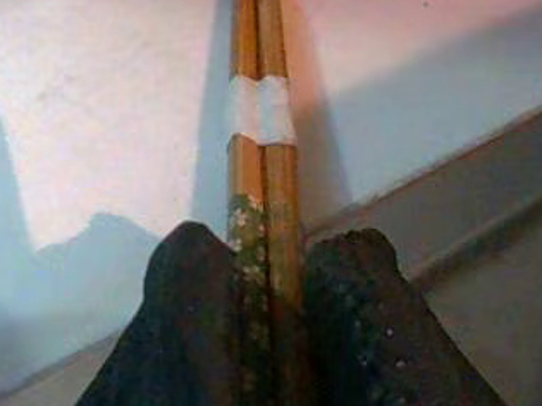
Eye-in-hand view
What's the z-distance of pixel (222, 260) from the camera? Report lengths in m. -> about 0.093 m
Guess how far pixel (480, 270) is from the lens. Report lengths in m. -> about 0.130 m
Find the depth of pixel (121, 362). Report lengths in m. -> about 0.073 m
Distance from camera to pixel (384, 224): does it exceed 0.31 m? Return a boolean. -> false
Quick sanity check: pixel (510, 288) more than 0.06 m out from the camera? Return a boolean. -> true
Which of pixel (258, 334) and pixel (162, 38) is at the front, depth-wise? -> pixel (258, 334)
